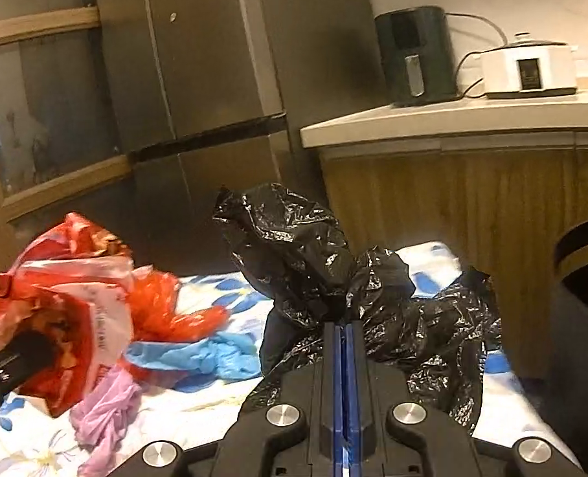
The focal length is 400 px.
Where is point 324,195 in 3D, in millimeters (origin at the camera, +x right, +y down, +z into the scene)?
(79, -115, 1053)

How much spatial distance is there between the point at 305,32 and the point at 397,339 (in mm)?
1038

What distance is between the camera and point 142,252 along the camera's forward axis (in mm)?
1481

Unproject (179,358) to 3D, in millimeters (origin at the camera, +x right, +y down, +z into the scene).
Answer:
(-102, 104, 331)

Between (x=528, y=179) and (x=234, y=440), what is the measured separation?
2.699 ft

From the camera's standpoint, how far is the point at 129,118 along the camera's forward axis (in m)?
1.244

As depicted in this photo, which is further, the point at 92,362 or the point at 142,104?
the point at 142,104

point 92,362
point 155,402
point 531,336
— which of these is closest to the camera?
point 92,362

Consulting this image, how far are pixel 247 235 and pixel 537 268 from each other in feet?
2.727

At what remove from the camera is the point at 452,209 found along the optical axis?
2.773 ft

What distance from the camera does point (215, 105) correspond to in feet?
3.179

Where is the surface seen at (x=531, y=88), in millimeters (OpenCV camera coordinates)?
(575, -374, 809)

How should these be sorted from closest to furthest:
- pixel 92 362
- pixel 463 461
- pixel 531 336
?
pixel 463 461 < pixel 92 362 < pixel 531 336

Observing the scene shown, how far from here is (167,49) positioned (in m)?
0.999

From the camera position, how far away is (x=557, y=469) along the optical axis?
5.2cm

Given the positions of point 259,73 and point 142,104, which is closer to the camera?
point 259,73

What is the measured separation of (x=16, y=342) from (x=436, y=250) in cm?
49.3

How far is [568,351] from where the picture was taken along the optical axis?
0.223 meters

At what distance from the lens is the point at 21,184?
1.115m

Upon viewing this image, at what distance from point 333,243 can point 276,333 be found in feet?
0.128

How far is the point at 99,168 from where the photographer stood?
132.1 cm

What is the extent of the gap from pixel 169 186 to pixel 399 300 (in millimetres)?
1184

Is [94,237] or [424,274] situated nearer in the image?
[94,237]
